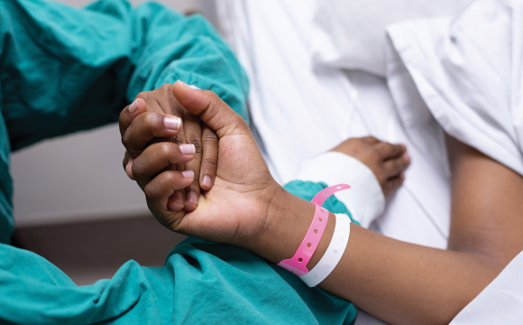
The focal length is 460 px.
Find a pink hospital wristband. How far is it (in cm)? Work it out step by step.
Pixel: (312, 233)
Endpoints: (293, 273), (334, 185)
Apparent size = sqrt((334 - 293)^2 + (273 - 185)^2) = 97 px
Actual size ≈ 6.5 cm
Distance = focal length * actual size / apparent size = 460 * 6.5 / 97 = 30.8 cm
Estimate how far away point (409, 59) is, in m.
0.442
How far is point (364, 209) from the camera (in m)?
0.391
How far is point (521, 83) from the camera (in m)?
0.381
